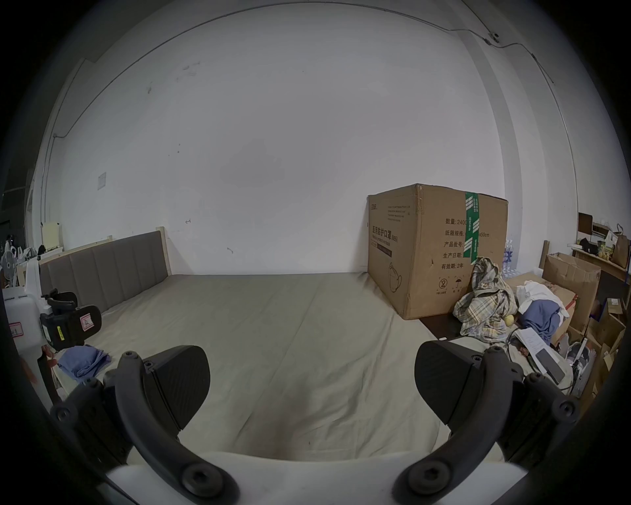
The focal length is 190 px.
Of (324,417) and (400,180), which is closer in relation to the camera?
(324,417)

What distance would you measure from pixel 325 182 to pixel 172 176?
1.15m

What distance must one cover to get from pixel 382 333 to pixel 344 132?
1114 mm

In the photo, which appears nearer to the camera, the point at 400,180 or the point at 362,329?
the point at 362,329

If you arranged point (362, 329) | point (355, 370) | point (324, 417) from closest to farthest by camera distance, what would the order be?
point (324, 417), point (355, 370), point (362, 329)

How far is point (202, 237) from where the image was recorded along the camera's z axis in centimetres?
115.8

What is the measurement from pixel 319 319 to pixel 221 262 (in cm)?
87.3

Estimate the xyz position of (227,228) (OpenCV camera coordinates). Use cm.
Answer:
(-58.2, -16.2, 114.6)

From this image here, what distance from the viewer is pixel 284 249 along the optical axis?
1180 mm

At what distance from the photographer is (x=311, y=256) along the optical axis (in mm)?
1191

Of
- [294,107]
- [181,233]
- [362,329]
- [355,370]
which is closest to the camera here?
[355,370]

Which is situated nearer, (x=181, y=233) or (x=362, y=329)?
(x=362, y=329)

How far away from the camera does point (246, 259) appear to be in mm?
1193

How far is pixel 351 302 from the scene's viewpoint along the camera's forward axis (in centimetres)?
79.0

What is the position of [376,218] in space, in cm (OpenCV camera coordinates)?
(33.6, -19.4, 99.1)

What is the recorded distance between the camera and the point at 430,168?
1.04 metres

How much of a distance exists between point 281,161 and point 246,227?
470 mm

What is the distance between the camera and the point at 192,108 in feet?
3.03

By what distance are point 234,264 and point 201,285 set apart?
0.915ft

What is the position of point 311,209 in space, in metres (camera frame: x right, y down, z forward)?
(-0.028, -0.269, 1.124)

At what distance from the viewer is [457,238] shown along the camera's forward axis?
55.1 cm

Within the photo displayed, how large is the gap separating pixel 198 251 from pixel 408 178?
153.4cm

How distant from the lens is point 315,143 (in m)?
1.02
